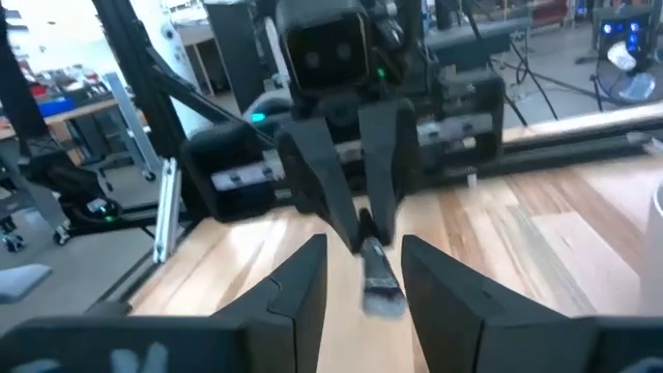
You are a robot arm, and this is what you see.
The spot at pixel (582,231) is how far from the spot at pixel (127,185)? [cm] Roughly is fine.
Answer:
Around 404 cm, point to point.
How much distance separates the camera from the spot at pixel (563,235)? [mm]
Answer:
310 mm from the camera.
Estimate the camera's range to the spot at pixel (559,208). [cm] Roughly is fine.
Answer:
35 cm.
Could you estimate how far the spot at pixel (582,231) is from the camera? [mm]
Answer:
That's 308 mm.
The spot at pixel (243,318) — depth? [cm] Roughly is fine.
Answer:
It's about 4 cm away.
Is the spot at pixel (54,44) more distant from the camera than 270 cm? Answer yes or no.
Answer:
yes
